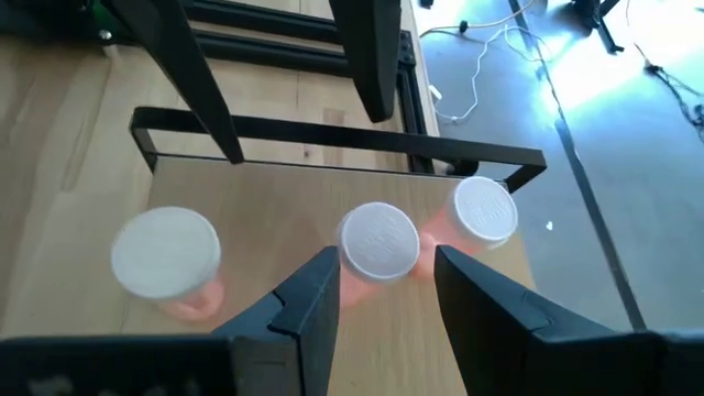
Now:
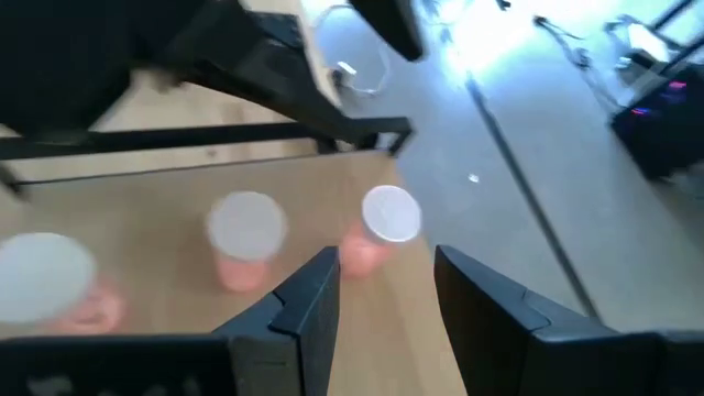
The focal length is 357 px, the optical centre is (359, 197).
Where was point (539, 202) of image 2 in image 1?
[622, 266]
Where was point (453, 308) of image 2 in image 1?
on the gripper
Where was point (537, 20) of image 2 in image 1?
[650, 68]
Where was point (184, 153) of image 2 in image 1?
[283, 149]
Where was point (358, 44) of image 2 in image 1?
[449, 70]
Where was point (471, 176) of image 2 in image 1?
[548, 224]
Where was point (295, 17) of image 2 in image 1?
[408, 33]
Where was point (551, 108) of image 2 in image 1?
[652, 164]
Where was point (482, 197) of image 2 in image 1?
[556, 247]
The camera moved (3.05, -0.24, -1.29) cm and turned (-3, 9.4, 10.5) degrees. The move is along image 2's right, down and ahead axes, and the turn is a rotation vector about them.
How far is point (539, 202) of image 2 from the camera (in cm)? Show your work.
In image 1: (622, 266)
Lens distortion: small
With the camera's turn undone = (622, 266) rotated by (3, -9.4, -10.5) degrees = (545, 202)
Shift in x = 545 - 539 = 6 px, too small to triangulate
Depth by eye ~ 171.6 cm
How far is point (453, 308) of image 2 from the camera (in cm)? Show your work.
In image 1: it moves with the camera, so can't triangulate
Depth by eye ~ 9.1 cm
